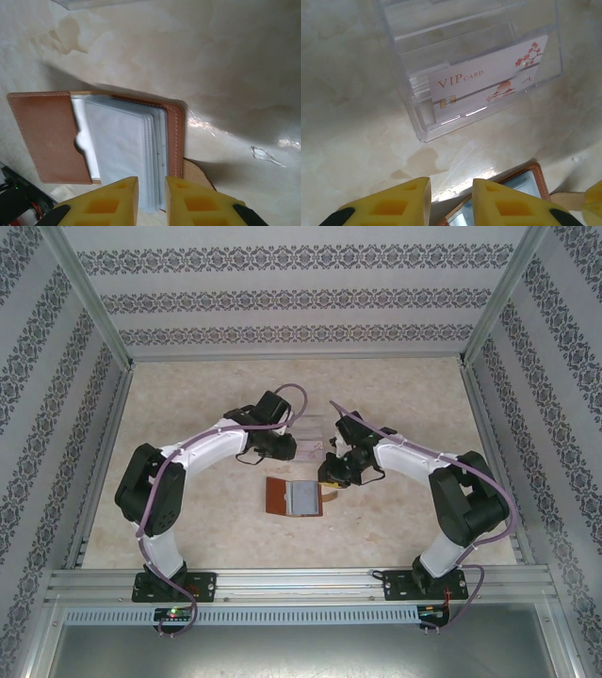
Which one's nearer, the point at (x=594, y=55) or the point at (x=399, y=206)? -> The point at (x=399, y=206).
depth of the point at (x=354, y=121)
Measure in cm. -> About 14.7 centimeters.
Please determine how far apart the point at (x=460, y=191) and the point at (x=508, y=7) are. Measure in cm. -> About 16.2 centimeters.
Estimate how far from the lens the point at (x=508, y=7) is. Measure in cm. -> About 17.2 centimeters.
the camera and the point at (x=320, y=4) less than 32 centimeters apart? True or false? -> True.
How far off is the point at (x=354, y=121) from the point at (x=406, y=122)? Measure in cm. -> About 3.8 centimeters.
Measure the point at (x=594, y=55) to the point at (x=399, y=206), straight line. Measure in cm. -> About 22.7 centimeters.
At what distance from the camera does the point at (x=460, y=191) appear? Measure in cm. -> About 17.4 centimeters.
